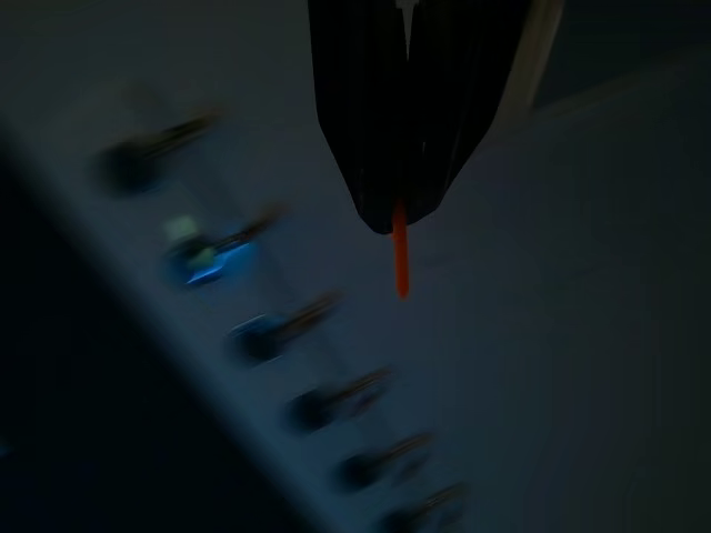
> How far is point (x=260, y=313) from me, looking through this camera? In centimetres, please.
Roughly 22.4 cm from the viewpoint.
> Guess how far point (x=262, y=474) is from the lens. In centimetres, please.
Around 25.8 cm.
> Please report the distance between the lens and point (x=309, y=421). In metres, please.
Its depth is about 0.246 m.
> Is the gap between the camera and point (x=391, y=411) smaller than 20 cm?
no
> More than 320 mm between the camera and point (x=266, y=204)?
no
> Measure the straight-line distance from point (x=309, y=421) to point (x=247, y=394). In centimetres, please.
3.8 cm or so.
